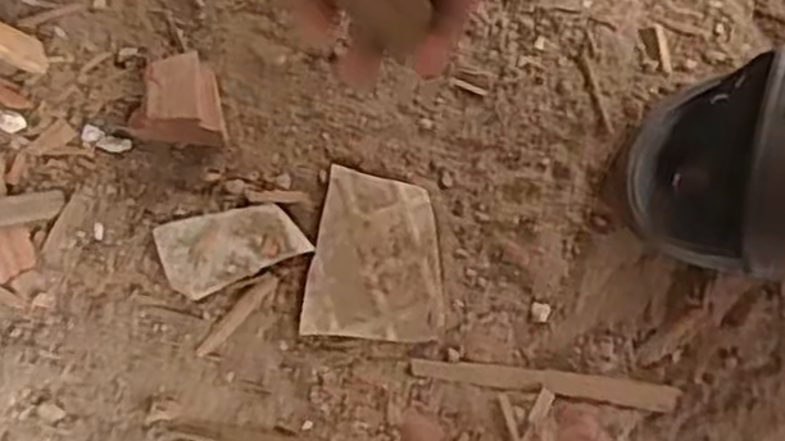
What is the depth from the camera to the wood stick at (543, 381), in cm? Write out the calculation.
Opposite edges: (408, 363), (677, 401)
Real size across the view: about 13.6 cm
Size in pixels = sqrt((677 - 408)^2 + (401 - 363)^2) = 272 px
Focal length: about 900 px
Distance = focal length * real size / size in pixels = 900 * 13.6 / 272 = 45.0 cm
